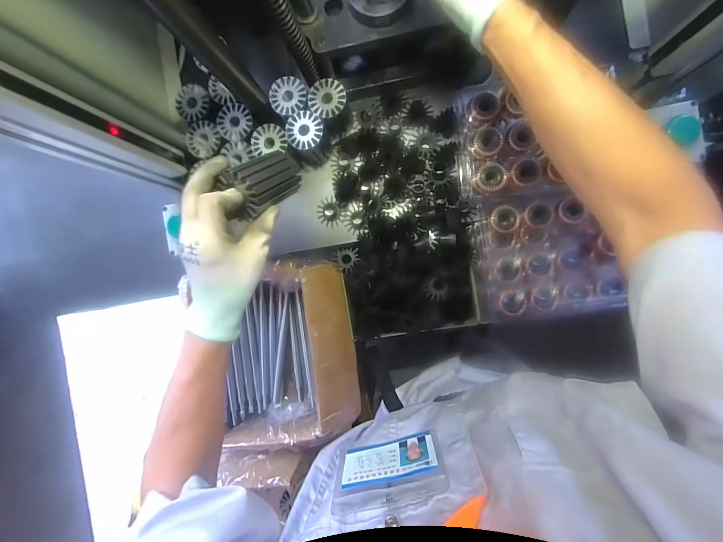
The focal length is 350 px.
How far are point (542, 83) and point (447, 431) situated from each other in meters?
0.34

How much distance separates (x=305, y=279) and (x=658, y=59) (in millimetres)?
531

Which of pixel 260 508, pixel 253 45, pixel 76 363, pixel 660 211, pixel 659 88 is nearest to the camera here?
pixel 660 211

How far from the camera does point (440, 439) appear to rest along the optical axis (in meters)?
0.36

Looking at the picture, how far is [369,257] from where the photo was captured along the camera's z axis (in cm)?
54.6

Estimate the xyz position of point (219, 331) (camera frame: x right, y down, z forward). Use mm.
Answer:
(-140, 59, 349)

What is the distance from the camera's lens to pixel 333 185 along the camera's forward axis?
564mm

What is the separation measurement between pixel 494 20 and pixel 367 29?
21.1cm

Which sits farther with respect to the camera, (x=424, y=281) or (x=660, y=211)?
(x=424, y=281)

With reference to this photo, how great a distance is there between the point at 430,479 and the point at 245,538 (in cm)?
17.3

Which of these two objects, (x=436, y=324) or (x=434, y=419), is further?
(x=436, y=324)

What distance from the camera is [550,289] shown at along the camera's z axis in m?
0.50

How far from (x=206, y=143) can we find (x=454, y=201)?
0.38m

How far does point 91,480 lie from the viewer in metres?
0.78

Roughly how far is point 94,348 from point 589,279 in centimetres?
99.9

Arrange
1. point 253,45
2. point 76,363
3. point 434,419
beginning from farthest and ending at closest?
1. point 76,363
2. point 253,45
3. point 434,419

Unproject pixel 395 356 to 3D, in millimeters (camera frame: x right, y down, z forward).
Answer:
(91, 225, 930)

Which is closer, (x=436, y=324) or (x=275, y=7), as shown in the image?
(x=275, y=7)

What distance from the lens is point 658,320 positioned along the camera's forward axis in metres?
0.24

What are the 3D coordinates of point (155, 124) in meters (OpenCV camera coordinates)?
(-0.276, -0.196, 0.473)

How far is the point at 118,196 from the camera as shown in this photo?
1822 mm

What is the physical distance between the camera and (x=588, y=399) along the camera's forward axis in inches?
10.61

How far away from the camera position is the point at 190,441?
35.9 centimetres
